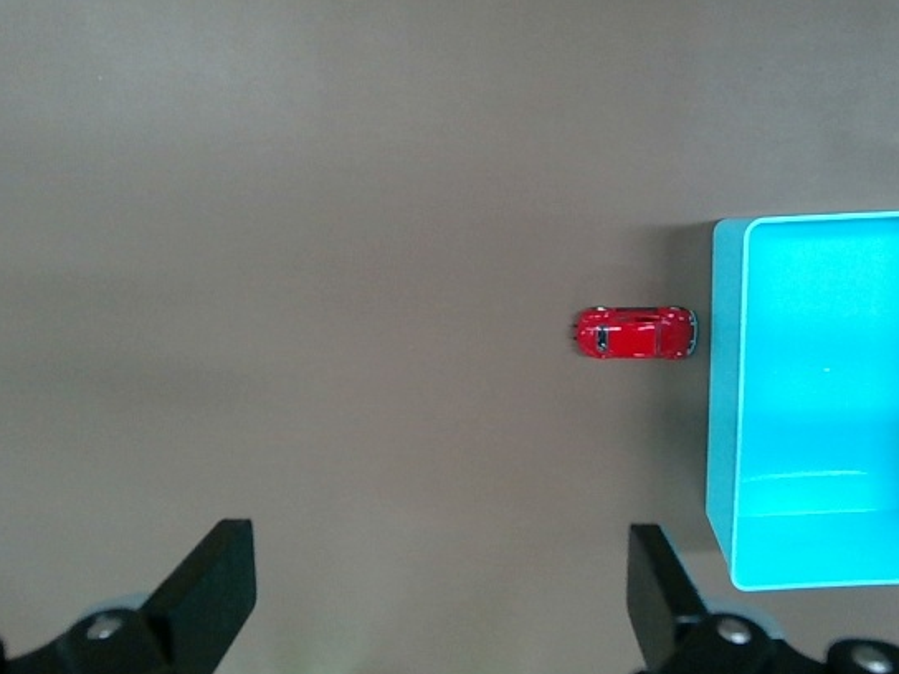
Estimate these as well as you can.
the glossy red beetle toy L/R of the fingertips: Right
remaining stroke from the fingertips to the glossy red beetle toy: 41 cm
